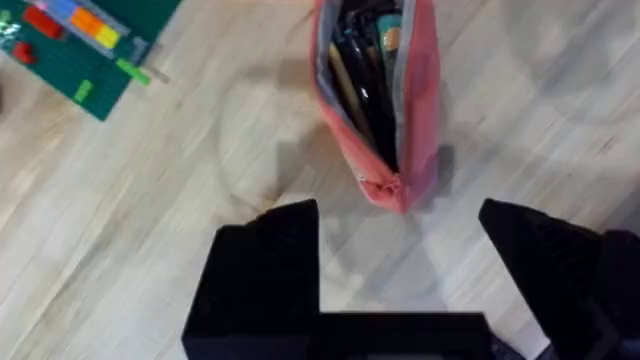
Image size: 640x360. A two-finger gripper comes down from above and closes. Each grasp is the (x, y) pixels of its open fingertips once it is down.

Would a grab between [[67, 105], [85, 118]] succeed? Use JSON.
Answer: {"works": false, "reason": "misses"}

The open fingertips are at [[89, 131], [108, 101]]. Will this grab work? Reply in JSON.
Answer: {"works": false, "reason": "misses"}

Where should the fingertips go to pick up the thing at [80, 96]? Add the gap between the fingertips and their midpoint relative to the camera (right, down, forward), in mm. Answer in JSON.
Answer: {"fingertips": [[75, 84], [101, 99]], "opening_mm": 30, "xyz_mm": [-243, -97, 388]}

